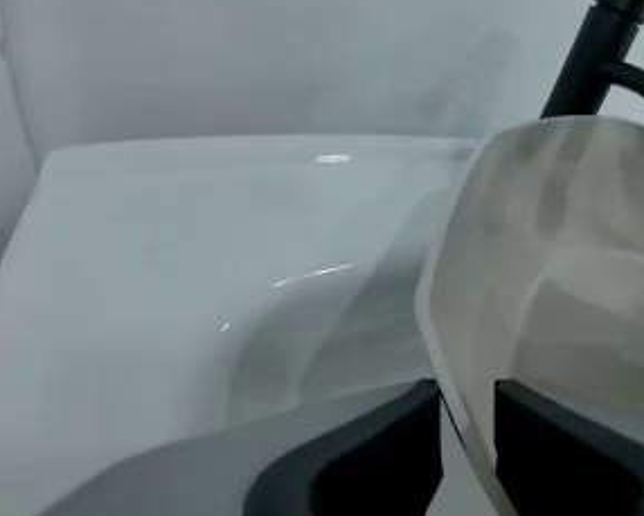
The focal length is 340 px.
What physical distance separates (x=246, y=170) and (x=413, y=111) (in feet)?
0.484

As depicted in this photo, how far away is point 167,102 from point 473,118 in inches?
9.76

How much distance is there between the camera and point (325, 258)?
18.4 centimetres

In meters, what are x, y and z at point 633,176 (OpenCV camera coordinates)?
(0.199, -0.052, 0.154)

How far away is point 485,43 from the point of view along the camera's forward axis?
0.226m

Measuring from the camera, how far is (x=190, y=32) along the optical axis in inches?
8.08

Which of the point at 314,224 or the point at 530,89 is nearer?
the point at 314,224

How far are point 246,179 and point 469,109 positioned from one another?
201mm

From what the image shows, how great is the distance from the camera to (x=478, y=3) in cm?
20.4

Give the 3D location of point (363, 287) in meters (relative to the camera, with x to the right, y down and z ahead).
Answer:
(0.021, 0.015, 0.179)

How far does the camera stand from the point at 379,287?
181 millimetres

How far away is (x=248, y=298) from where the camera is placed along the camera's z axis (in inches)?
6.52

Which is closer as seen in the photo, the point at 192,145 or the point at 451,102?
the point at 192,145

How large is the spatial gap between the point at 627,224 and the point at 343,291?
0.193 meters

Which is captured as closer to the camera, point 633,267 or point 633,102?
point 633,267

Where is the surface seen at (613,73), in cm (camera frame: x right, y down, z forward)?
(17.2, -11.8, 13.8)

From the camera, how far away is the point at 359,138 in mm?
245

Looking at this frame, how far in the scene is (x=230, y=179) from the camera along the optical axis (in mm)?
204

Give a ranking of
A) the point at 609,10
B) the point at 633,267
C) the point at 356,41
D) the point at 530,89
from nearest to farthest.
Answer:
the point at 609,10, the point at 633,267, the point at 356,41, the point at 530,89

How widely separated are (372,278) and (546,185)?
11.5 cm

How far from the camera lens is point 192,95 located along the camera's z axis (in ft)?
0.767

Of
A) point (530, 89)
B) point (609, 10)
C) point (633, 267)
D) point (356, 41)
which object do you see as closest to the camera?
point (609, 10)

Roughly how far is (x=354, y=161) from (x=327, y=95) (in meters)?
0.062
